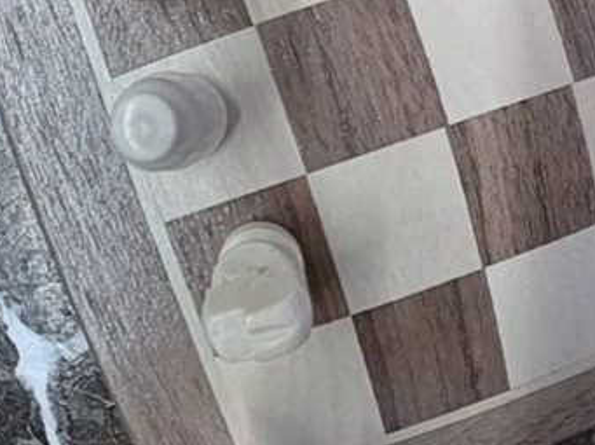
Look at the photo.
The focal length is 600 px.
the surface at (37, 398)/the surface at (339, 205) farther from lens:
the surface at (37, 398)
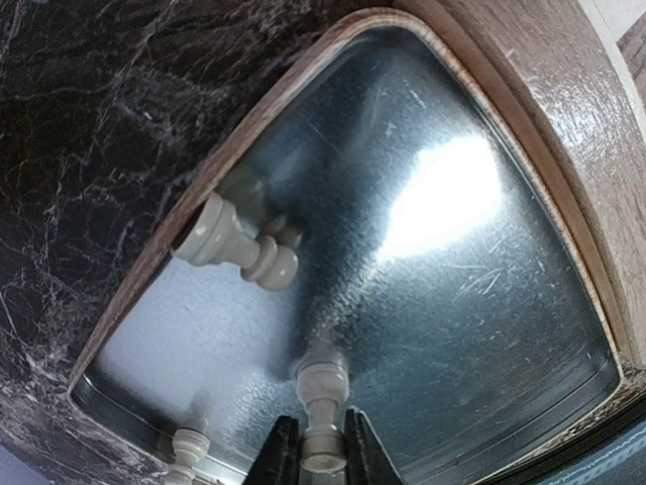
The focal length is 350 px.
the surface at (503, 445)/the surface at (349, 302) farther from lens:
the surface at (503, 445)
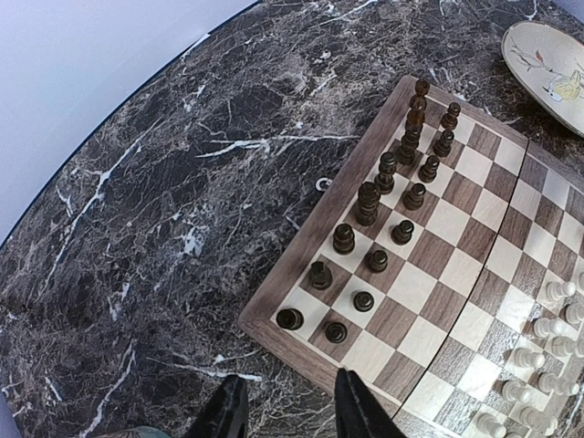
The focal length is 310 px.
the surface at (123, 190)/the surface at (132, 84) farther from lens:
the surface at (132, 84)
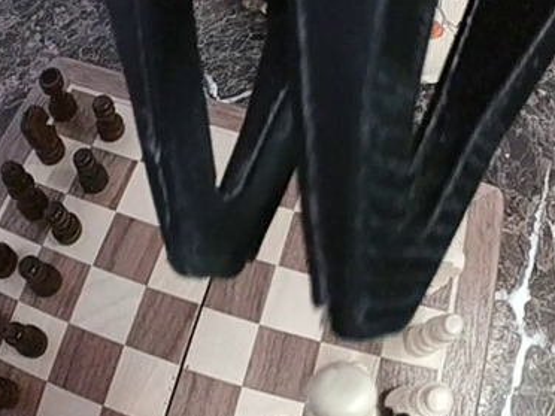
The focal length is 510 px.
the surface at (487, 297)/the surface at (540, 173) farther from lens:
the surface at (540, 173)
